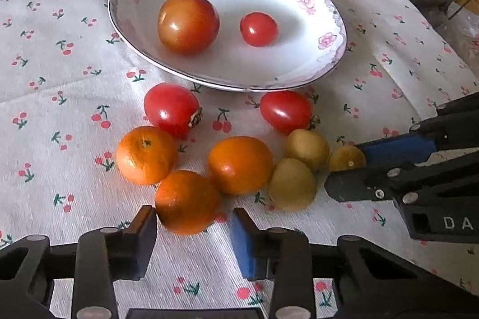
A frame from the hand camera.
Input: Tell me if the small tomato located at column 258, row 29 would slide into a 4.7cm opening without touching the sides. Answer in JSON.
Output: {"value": true}
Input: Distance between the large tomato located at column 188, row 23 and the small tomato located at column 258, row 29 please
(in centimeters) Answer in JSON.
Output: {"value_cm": 5.7}
